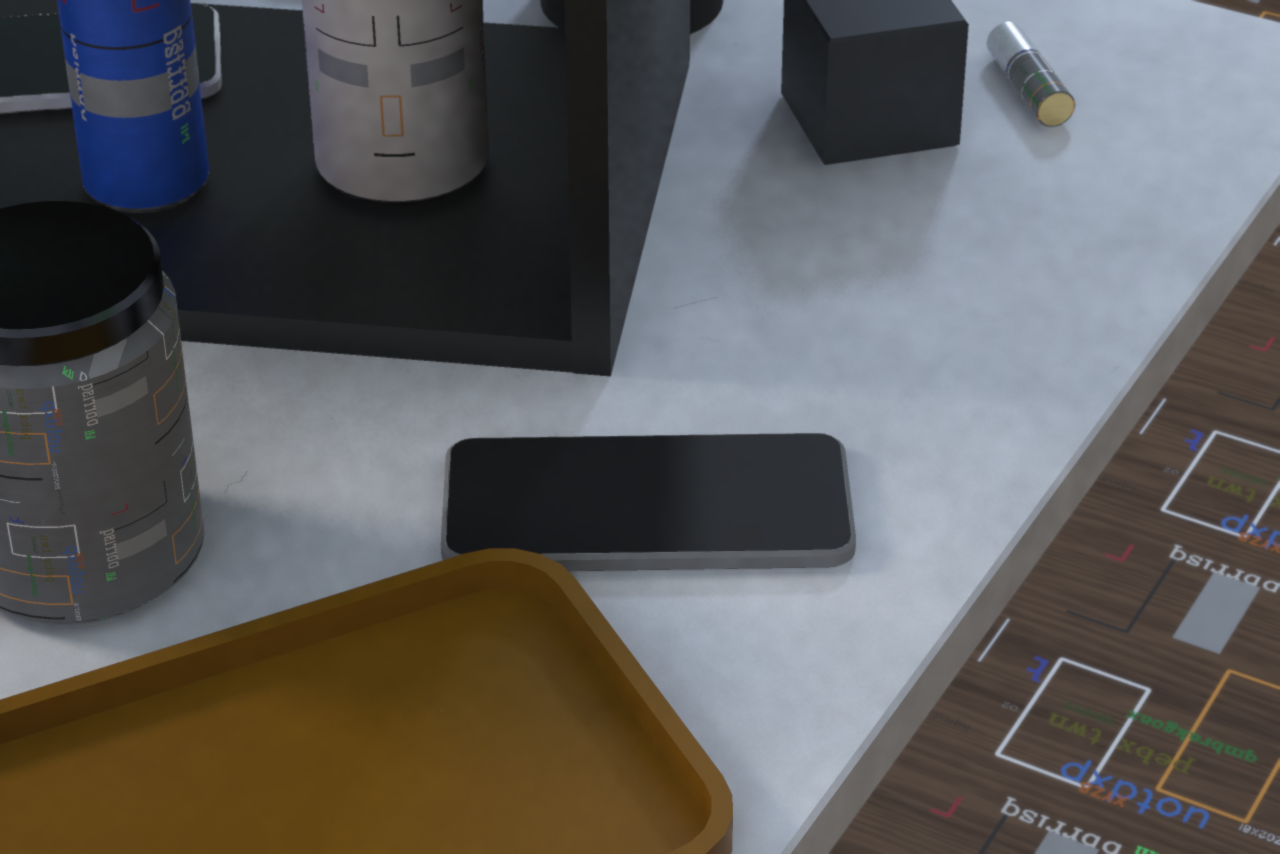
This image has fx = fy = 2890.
Operator: Range to point x=963, y=52?
Robot: Depth: 1248 millimeters.
Operator: Which one is less deep in the scene, the cube at x=874, y=75 or the phone at x=653, y=500?
Robot: The phone, I think.
Operator: Depth to the battery at x=1030, y=74, please.
Robot: About 1295 millimeters from the camera.
Operator: How far apart are the phone at x=653, y=500 and point x=791, y=473 in real space, point to point?
Robot: My estimate is 54 millimeters.
Operator: Is point x=229, y=325 more distant from the camera than 500 millimeters? Return a boolean.
Robot: true
